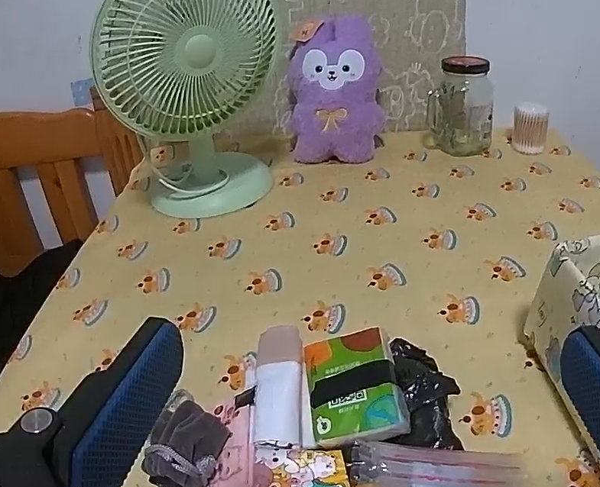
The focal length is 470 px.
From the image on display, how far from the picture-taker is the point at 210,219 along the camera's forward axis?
22.89 inches

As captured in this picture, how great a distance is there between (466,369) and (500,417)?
0.170 feet

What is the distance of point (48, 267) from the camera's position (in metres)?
0.888

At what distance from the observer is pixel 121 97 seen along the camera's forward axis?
0.455 metres

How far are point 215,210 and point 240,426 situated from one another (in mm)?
345

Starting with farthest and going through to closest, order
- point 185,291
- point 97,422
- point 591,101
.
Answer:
1. point 591,101
2. point 185,291
3. point 97,422

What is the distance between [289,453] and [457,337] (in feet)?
0.575

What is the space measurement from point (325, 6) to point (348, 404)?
61.5 cm

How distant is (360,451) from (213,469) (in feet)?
0.316

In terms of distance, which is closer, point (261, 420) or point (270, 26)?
point (261, 420)

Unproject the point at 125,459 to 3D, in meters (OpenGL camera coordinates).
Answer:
(-0.038, -0.046, -0.087)

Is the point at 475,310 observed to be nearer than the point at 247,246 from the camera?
Yes

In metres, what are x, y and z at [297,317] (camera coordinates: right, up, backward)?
(-0.003, -0.065, -0.416)

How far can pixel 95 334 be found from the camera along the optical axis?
1.357 feet

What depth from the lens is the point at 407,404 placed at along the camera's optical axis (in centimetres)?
28.2

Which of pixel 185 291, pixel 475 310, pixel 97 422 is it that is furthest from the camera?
pixel 185 291

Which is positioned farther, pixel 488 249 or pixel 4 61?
pixel 4 61

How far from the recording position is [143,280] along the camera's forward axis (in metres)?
0.483

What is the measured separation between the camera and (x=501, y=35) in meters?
0.678

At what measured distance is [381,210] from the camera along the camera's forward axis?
1.824 ft

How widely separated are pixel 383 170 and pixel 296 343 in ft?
1.259

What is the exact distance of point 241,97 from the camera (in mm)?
526

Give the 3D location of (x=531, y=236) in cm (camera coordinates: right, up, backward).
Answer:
(25.2, 0.4, -47.4)
